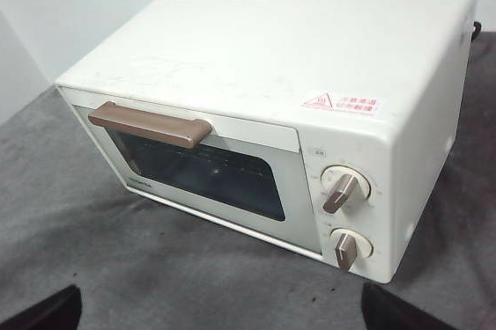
| the red-printed warning sticker at (332, 101) distance along gripper axis | 7 in |
| the red-printed warning sticker at (332, 101) L/R | right |
| Fingers up or down in cam image for the red-printed warning sticker at (332, 101) | up |
| the handle at (181, 132) left-right relation to gripper | left |
